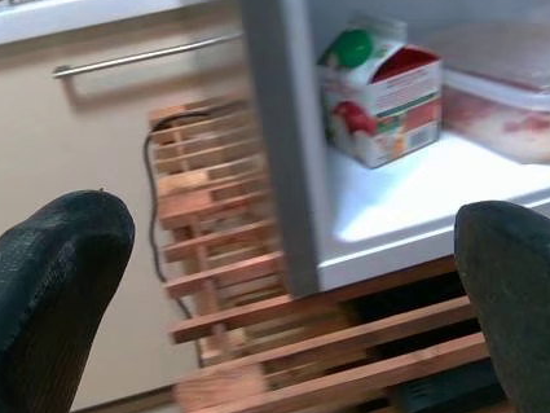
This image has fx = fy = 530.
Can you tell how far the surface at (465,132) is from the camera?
44.0 centimeters.
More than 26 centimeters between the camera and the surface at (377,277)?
Yes.
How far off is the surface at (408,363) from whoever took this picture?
32.2 centimeters.
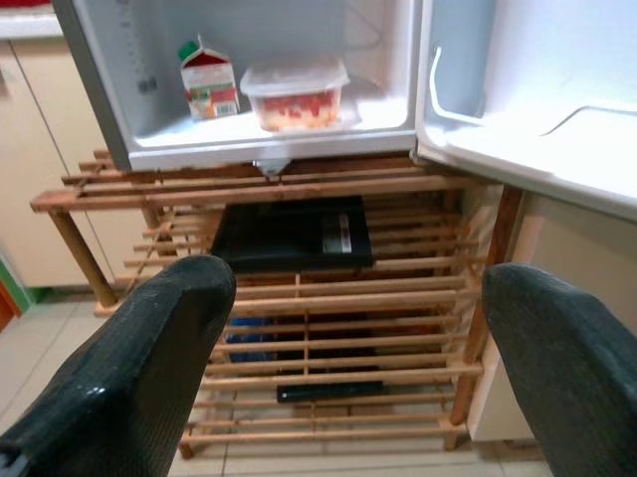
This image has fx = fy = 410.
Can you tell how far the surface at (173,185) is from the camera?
51.1 centimeters.
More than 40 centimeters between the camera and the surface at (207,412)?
Yes.
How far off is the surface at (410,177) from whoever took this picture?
48.8 centimeters.
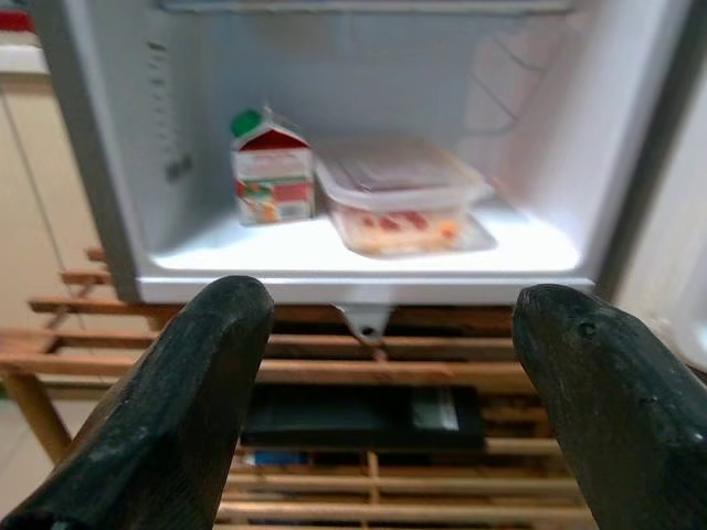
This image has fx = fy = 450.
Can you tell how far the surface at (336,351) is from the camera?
34.9 centimeters.
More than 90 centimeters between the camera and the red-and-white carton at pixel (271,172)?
No.
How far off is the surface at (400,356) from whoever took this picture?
34.9 centimeters.
